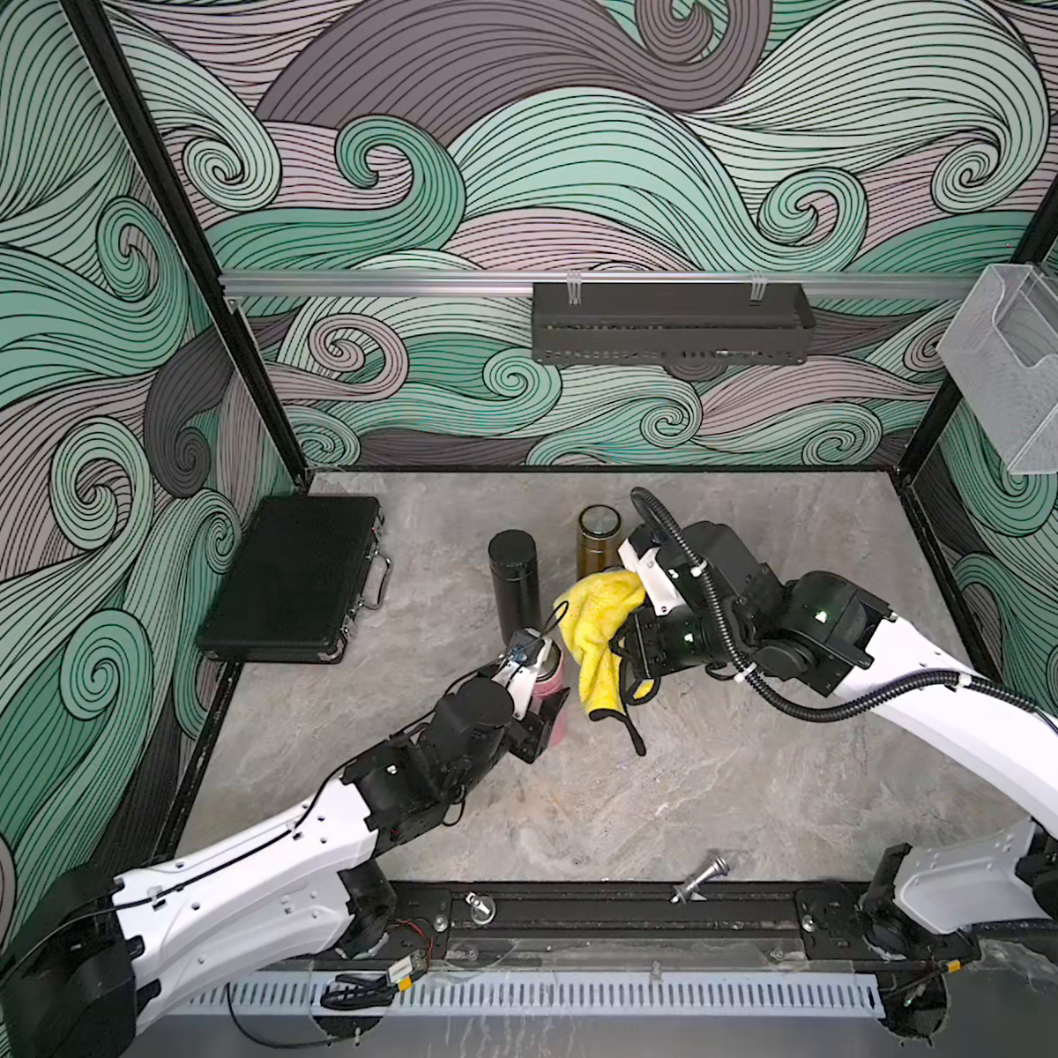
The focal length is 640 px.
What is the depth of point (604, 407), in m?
1.184
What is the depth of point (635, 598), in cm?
65.1
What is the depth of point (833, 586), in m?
0.489
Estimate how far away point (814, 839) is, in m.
0.814
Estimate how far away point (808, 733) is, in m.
0.906
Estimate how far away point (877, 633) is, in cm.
46.6
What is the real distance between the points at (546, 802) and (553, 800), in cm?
1.0
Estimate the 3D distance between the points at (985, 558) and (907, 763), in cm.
39.2
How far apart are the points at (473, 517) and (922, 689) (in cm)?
86.6
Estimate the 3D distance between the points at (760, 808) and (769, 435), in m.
0.679
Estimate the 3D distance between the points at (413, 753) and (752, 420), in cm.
87.1
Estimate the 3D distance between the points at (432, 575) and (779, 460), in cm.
70.7
